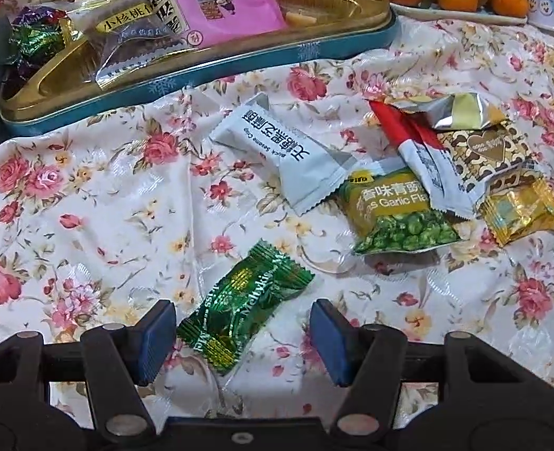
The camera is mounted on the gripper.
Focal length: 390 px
> How far does the surface at (235,51) lie from the point of view of this shot in meters?
0.233
> In this picture, how far from the camera is the gold candy at (522,211) in meters?
0.184
> Report the depth value at the green foil candy at (244,305). I need it in meters.
0.163
